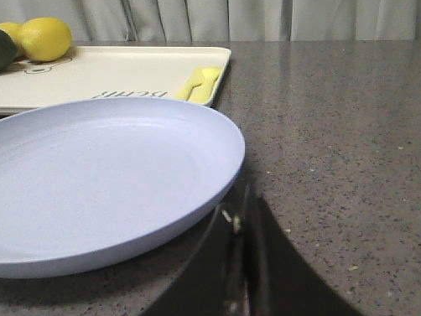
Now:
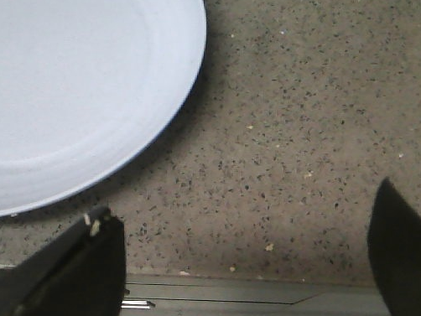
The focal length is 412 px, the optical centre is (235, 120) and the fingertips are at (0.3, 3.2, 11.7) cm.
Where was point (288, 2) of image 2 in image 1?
[315, 153]
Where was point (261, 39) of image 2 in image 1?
[293, 174]
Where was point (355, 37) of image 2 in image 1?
[379, 172]
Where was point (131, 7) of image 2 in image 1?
[183, 156]
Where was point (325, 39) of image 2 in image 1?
[352, 174]
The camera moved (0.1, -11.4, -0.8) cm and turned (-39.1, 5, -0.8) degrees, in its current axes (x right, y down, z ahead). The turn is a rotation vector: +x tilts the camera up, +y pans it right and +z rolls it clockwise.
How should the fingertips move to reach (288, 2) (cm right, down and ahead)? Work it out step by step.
In image 1: (315, 153)
Lens distortion: small
Corrected for the turn = (315, 153) rotated by (39.1, -5, 0.8) degrees = (291, -160)
Shift in y = -160 - 2 = -162 px
Pixels from centre = -160 - 120 = -280 px
Depth = (focal length × move down - pixels from centre × move ahead) / shift = (412 × (-11.4) - (-280) × (-0.8)) / (-162) = (-4696.8 - 224) / (-162) = -4920.8 / (-162) = 30.4 cm
Right of the camera = (x - centre x) × depth / focal length = (288 - 235) × 30.4 / 412 = 3.9 cm
Down from the camera = (y - centre y) × depth / focal length = (2 - 120) × 30.4 / 412 = -8.7 cm
Offset = (right, down, depth) - fingertips = (3.9, -8.7, 30.4) - (0.3, 3.2, 11.7) = (3.6, -11.9, 18.7) cm
Would the fingertips close on that exact spot? no
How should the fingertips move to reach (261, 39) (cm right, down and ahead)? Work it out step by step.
In image 1: (293, 174)
Lens distortion: small
Corrected for the turn = (293, 174) rotated by (39.1, -5, 0.8) degrees = (263, -132)
Shift in y = -132 - 39 = -171 px
Pixels from centre = -132 - 120 = -252 px
Depth = (focal length × move down - pixels from centre × move ahead) / shift = (412 × (-11.4) - (-252) × (-0.8)) / (-171) = (-4696.8 - 201.6) / (-171) = -4898.4 / (-171) = 28.6 cm
Right of the camera = (x - centre x) × depth / focal length = (261 - 235) × 28.6 / 412 = 1.8 cm
Down from the camera = (y - centre y) × depth / focal length = (39 - 120) × 28.6 / 412 = -5.6 cm
Offset = (right, down, depth) - fingertips = (1.8, -5.6, 28.6) - (0.3, 3.2, 11.7) = (1.5, -8.8, 16.9) cm
Would the fingertips close on that exact spot? no
